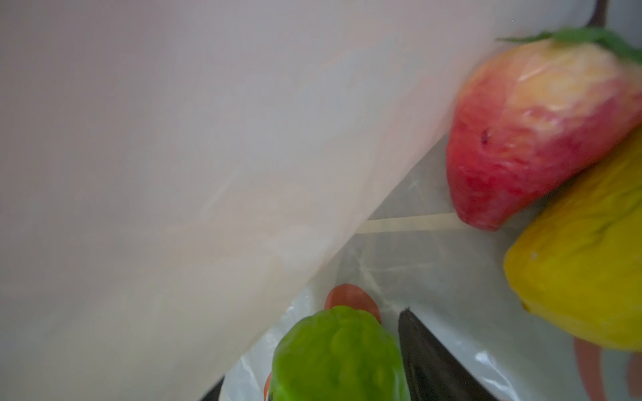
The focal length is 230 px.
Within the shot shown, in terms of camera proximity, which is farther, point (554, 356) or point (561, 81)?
point (554, 356)

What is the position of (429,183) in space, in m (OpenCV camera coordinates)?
(0.069, -0.006, 0.134)

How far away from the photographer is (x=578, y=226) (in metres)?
0.07

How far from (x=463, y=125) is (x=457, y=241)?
0.215ft

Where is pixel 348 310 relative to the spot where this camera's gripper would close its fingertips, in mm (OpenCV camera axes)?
(20, 9, 28)

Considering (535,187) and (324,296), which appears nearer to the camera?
(535,187)

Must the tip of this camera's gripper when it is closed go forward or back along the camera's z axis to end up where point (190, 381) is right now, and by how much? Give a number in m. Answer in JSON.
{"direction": "back", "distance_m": 0.028}

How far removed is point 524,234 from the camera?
9.3 centimetres

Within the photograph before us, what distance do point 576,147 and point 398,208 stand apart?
8.2 cm

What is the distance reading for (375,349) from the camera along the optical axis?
0.340ft

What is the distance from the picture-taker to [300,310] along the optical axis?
0.599 ft

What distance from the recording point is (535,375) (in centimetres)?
10.3

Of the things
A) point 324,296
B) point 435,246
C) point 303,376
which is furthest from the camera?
point 324,296

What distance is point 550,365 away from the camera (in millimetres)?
101

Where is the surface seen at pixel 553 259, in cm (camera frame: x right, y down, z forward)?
(8.3, 2.1, 7.8)

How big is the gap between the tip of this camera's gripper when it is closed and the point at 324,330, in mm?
20

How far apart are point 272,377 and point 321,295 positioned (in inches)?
2.89

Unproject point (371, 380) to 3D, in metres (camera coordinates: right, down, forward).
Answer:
(0.024, 0.073, 0.095)

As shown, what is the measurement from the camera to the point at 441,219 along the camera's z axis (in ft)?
0.42

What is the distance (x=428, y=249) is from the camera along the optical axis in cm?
13.2

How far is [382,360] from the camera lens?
10.1 cm

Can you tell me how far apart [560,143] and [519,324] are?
0.280 feet

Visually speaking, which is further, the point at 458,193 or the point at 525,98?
the point at 458,193

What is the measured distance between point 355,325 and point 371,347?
11mm

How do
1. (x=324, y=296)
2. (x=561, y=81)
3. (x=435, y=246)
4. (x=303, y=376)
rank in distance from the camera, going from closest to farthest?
(x=561, y=81), (x=303, y=376), (x=435, y=246), (x=324, y=296)

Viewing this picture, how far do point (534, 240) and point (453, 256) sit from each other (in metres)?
0.04

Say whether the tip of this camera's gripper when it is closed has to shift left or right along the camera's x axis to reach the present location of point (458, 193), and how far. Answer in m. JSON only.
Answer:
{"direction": "right", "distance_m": 0.064}
